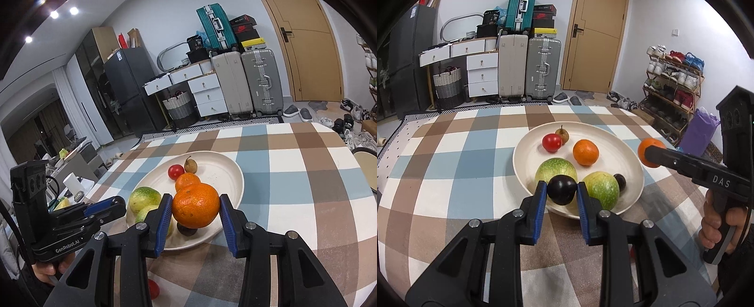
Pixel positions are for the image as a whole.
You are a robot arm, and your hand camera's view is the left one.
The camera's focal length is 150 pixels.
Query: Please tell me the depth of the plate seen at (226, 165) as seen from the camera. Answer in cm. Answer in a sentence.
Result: In camera coordinates, the plate seen at (226, 165) has a depth of 24 centimetres.
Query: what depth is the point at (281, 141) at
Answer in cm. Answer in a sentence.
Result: The z-distance from the camera to the point at (281, 141) is 26 centimetres.
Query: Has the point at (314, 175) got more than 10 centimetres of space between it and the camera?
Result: yes
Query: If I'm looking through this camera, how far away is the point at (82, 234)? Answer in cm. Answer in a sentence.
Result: The range from the camera to the point at (82, 234) is 10 centimetres.
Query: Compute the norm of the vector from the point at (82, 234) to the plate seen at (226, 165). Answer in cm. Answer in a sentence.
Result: Measured point to point, the point at (82, 234) and the plate seen at (226, 165) are 23 centimetres apart.
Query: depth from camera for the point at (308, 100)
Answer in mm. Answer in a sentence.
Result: The point at (308, 100) lies at roughly 1409 millimetres from the camera.
